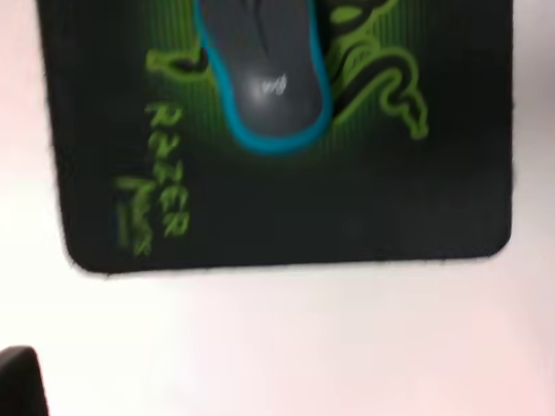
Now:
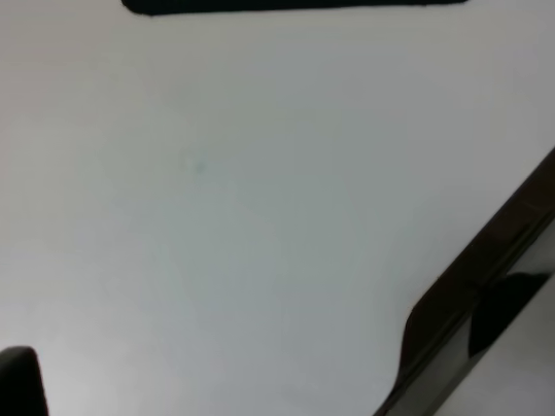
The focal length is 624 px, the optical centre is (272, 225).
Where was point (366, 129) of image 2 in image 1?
[369, 408]
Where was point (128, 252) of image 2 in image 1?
out of view
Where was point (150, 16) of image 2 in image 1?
[108, 276]
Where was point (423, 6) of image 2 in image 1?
[441, 262]
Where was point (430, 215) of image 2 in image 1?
out of view
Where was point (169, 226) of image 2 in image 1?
out of view
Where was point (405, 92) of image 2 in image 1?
[415, 365]
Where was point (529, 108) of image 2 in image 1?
[554, 384]
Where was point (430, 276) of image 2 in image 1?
out of view
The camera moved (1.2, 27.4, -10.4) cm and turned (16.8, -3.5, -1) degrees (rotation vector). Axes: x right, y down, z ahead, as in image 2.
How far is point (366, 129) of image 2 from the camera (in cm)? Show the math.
Match in image 1: (369, 408)
Lens distortion: small
With the camera's turn undone = (369, 408) rotated by (-16.8, 3.5, 1) degrees = (421, 639)
Parallax in y = 639 - 129 = 510 px
Pixels from centre = 639 - 225 = 414 px
Depth = (focal length * move down - pixels from centre * move ahead) / parallax = (624 * 27.4 - 414 * (-10.4)) / 510 = (17097.6 - (-4305.6)) / 510 = 21403.2 / 510 = 42.0 cm
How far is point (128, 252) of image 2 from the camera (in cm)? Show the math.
Match in image 1: out of view, so can't triangulate
Depth by eye ~ 41.3 cm
